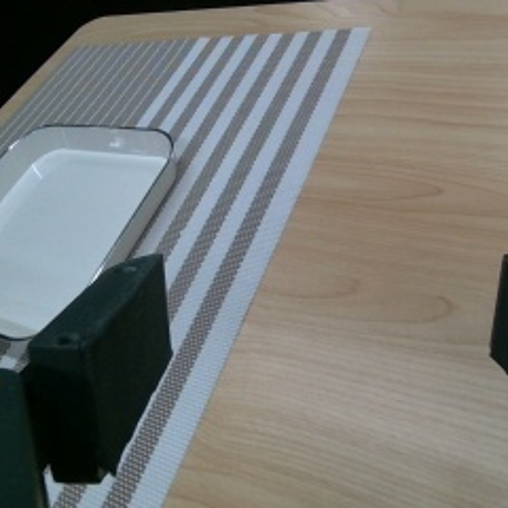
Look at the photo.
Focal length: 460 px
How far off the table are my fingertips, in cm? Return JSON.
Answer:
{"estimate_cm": 8.9}
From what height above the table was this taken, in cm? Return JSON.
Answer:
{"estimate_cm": 18.3}
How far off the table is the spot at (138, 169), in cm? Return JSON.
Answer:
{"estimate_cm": 0.0}
